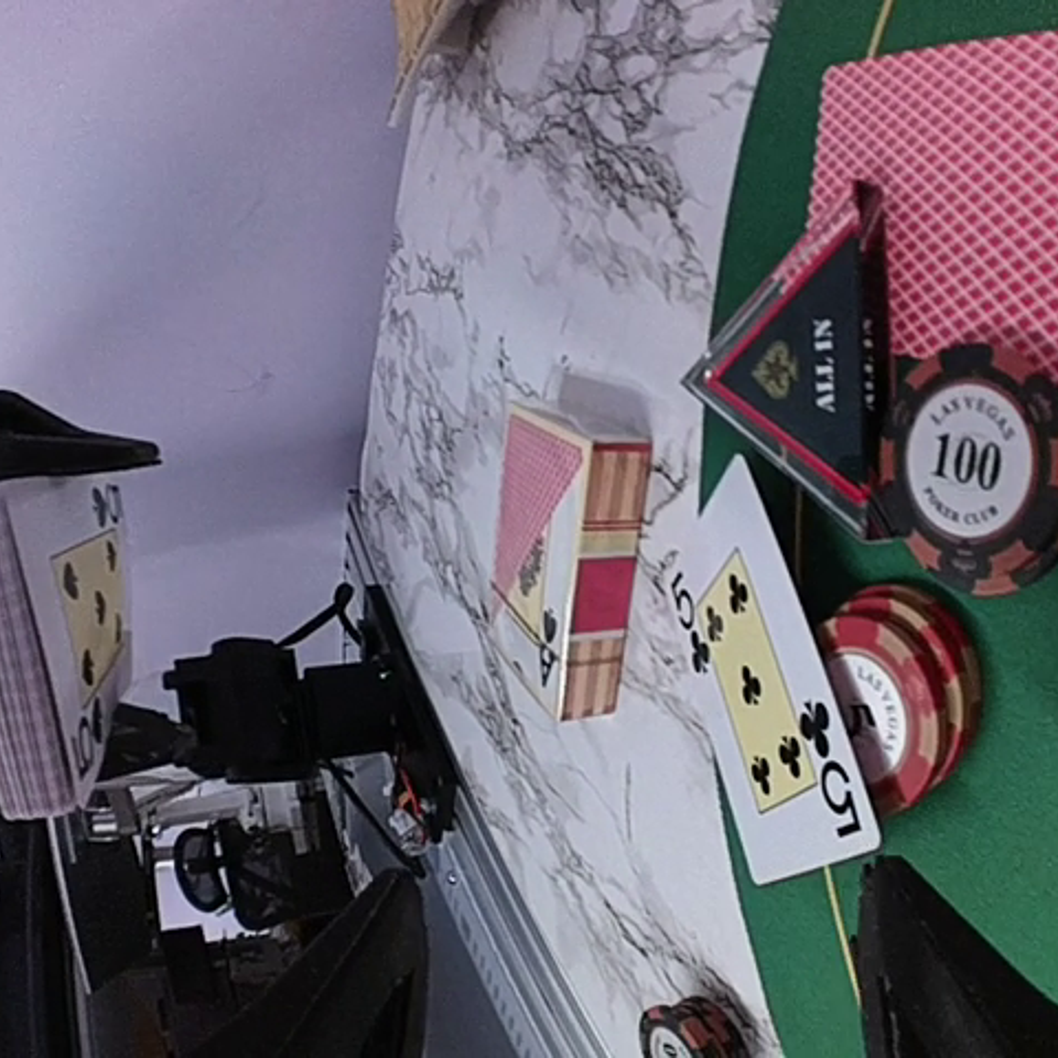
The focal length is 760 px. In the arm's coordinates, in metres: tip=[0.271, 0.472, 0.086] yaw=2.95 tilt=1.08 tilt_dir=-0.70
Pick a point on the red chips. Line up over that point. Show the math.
Red chips: at (902, 695)
Where the gripper would land: (928, 803)
Gap right in the image ≈ -0.006 m
Gap up in the image ≈ 0.020 m
Image right, in the arm's axes = (cos(yaw), sin(yaw)) = (cos(2.95), sin(2.95)) = (-0.982, 0.190)
Image up, in the arm's axes = (-sin(yaw), cos(yaw)) = (-0.190, -0.982)
Move = gap right * image right + gap up * image up = -0.006 * (-0.982, 0.190) + 0.020 * (-0.190, -0.982) = (0.002, -0.021) m
Goal = tip + move = (0.271, 0.472) + (0.002, -0.021) = (0.273, 0.451) m
Distance to move = sqrt(0.002^2 + (-0.021)^2) = 0.021 m
Already lined up (within 0.02 m)? 0.021 >= 0.02, so no
